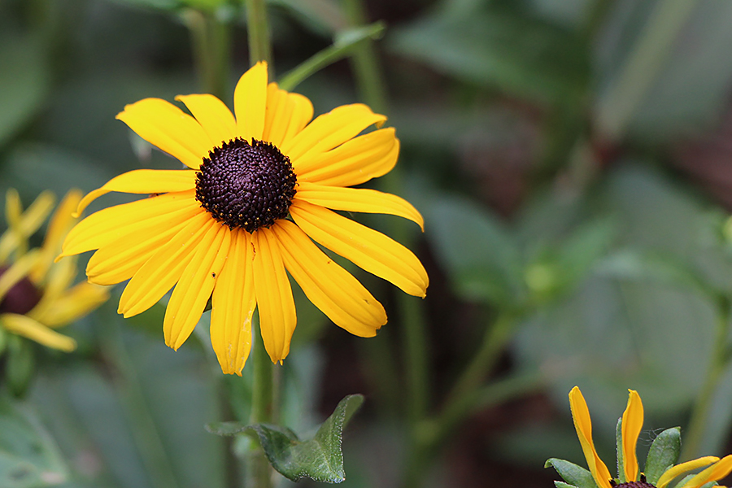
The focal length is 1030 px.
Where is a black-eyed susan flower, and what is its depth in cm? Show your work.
Location: (250, 219)
Endpoints: (68, 235), (407, 202)
Size in pixels = sqrt((407 - 68)**2 + (235 - 202)**2) = 341 px
Real size ~ 6.3 cm
Distance from the camera = focal length * real size / size in pixels = 1030 * 6.3 / 341 = 19.0 cm
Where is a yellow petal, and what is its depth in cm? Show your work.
Location: (233, 306)
Endpoints: (228, 372), (240, 229)
Size in pixels = sqrt((240 - 228)**2 + (372 - 229)**2) = 144 px
Real size ~ 2.5 cm
Distance from the camera = focal length * real size / size in pixels = 1030 * 2.5 / 144 = 17.9 cm
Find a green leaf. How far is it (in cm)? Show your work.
Location: (300, 451)
Endpoints: (206, 427), (339, 445)
Size in pixels = sqrt((339 - 206)**2 + (445 - 427)**2) = 134 px
Real size ~ 2.4 cm
Distance from the camera = focal length * real size / size in pixels = 1030 * 2.4 / 134 = 18.4 cm
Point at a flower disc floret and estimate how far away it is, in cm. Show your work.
Location: (246, 184)
Endpoints: (196, 180), (294, 187)
Size in pixels = sqrt((294 - 196)**2 + (187 - 180)**2) = 98 px
Real size ~ 1.8 cm
Distance from the camera = focal length * real size / size in pixels = 1030 * 1.8 / 98 = 18.9 cm
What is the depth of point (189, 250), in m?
0.19
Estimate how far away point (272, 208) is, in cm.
19.1
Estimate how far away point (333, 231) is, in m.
0.19
